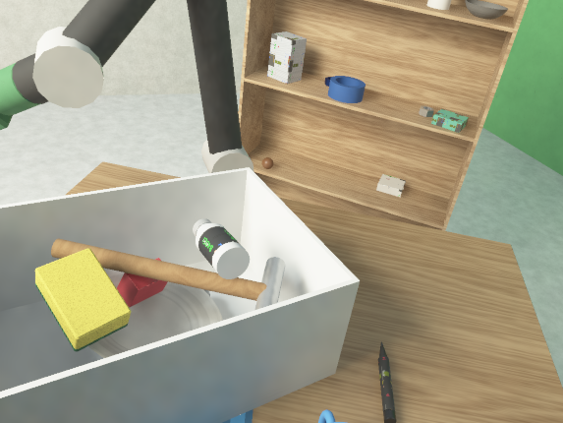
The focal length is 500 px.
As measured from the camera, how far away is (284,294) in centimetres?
77.3

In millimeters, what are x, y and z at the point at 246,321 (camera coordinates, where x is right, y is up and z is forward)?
(-37, -117, 534)

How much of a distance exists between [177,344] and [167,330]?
0.179m

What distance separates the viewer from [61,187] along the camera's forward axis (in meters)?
2.577

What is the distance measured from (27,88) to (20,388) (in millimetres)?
428

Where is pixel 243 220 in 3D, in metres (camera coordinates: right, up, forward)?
(-0.065, -0.016, 0.857)

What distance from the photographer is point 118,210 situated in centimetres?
72.8

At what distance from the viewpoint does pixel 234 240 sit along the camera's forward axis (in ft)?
2.132

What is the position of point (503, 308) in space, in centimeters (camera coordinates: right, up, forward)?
(38.9, -17.0, 85.5)

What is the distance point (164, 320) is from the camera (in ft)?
2.239

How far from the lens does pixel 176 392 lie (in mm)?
538

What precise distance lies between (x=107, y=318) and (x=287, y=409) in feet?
0.830

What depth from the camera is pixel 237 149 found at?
3.128 ft

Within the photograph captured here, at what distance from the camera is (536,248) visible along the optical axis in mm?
2632

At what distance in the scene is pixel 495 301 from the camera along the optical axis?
2.850 ft
